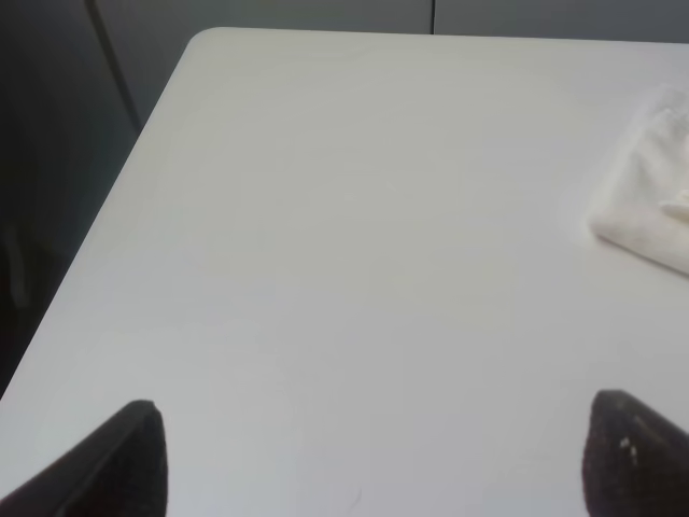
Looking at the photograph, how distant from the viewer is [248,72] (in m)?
0.641

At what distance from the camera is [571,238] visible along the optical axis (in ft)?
1.593

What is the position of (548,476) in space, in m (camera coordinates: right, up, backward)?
(0.115, -0.124, -0.372)

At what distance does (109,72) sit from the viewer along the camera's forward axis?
86.8 centimetres

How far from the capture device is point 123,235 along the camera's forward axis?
1.663 ft

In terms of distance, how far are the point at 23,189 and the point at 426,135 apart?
0.775 meters

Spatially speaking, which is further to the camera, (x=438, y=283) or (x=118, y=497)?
(x=438, y=283)

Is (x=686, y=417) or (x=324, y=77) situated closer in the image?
(x=686, y=417)

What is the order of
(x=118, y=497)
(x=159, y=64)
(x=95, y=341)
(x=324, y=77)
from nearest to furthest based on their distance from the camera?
(x=118, y=497) → (x=95, y=341) → (x=324, y=77) → (x=159, y=64)

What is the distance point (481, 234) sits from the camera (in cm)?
49.2

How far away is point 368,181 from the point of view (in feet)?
1.753

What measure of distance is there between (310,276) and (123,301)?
13.3cm

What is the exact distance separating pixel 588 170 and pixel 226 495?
14.51 inches

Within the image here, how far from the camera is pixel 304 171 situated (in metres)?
0.545

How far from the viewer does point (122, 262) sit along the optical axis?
489 mm

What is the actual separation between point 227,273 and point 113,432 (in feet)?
1.261

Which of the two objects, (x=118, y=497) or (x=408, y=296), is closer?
(x=118, y=497)

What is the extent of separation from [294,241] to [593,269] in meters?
0.217

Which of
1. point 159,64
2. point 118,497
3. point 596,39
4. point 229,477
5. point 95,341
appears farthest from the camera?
point 159,64

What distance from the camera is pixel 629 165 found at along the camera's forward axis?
52.2cm

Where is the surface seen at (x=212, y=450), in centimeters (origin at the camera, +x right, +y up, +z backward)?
(-7.7, -11.5, -38.9)

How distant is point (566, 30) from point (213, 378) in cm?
54.3

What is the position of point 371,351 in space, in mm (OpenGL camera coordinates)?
(19, -63, -429)
